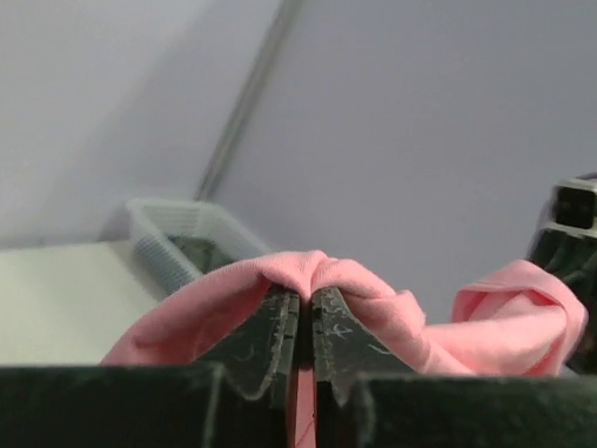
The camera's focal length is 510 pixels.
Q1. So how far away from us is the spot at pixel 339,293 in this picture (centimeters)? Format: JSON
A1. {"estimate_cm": 12.6}

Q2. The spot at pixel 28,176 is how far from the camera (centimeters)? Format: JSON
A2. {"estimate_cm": 85.0}

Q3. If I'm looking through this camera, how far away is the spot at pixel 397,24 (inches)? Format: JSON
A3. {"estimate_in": 37.9}

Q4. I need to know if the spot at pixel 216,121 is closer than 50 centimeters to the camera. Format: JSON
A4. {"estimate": false}

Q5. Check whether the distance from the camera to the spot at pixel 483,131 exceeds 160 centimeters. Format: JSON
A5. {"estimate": false}

